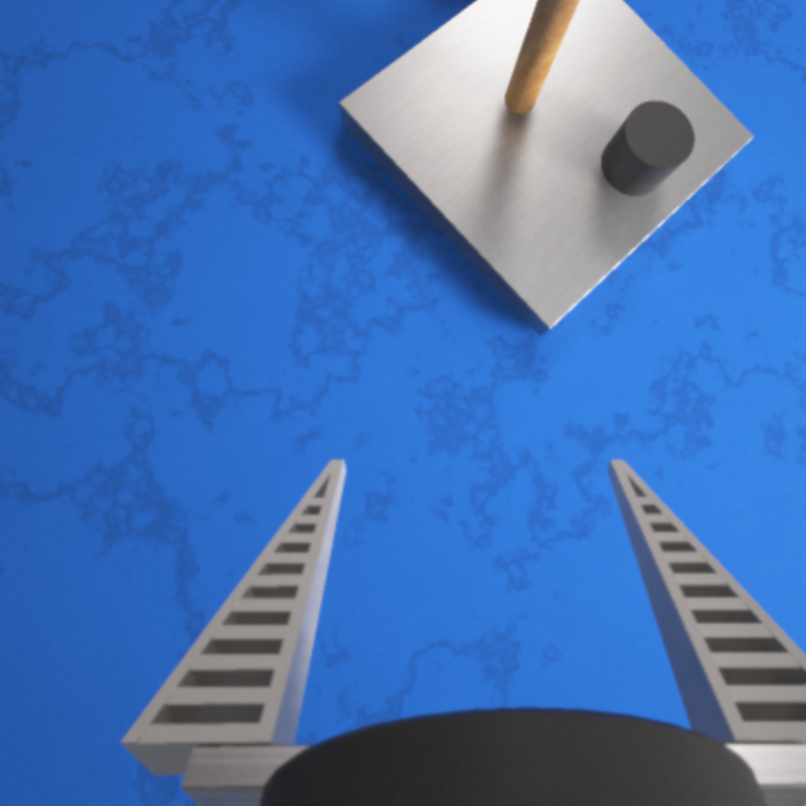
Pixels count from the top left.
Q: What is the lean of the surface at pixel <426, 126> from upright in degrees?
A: 90°.
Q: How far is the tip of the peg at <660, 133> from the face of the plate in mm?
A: 27 millimeters.
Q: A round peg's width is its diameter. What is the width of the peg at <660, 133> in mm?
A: 35 millimeters.
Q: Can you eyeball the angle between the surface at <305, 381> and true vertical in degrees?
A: 90°.
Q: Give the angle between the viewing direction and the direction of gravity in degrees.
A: 5°.
